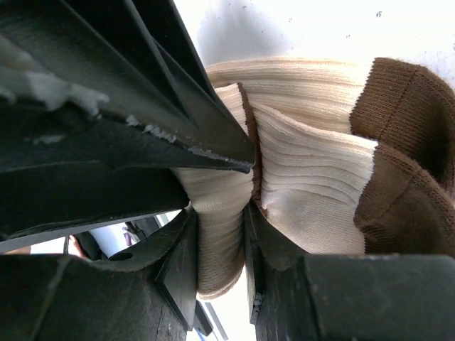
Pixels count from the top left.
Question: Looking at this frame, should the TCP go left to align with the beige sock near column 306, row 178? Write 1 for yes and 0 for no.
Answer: 0

